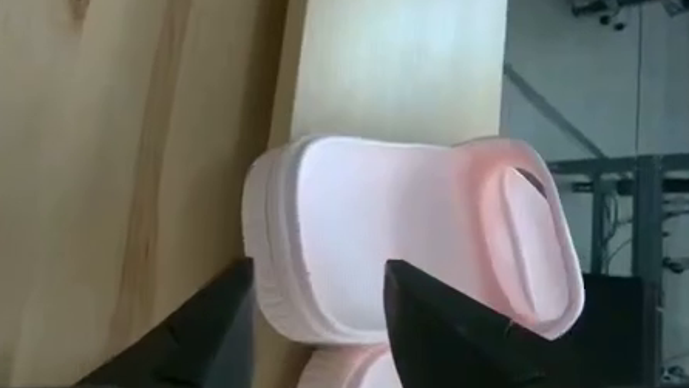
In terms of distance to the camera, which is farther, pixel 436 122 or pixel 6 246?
pixel 436 122

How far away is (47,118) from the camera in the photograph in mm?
171

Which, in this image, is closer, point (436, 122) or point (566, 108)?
point (436, 122)

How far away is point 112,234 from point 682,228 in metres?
2.973

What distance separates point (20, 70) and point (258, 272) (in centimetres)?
11.0

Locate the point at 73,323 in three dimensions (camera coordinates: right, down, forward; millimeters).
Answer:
(-101, 48, 177)

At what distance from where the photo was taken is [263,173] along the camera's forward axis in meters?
0.166

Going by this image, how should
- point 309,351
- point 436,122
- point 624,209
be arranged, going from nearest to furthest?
point 309,351 → point 436,122 → point 624,209

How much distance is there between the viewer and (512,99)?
259.4cm

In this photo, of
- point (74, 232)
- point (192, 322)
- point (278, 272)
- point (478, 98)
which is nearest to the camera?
point (192, 322)

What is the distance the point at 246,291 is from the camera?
8.5 cm

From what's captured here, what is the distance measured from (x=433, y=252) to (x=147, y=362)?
18.1 centimetres

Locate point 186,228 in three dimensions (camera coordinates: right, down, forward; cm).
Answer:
(-7.0, 1.5, 21.5)

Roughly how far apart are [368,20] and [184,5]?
0.087 m

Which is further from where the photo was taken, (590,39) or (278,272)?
(590,39)

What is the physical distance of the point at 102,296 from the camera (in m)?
0.186

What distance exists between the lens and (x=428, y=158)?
0.234 m

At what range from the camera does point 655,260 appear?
2.406 metres

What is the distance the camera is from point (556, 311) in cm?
26.2

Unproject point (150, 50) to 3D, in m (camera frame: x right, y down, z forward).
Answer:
(-0.081, -0.060, 0.203)

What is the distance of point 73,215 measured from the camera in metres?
0.177

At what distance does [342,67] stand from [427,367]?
0.545ft

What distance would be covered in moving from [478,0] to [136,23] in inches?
8.88
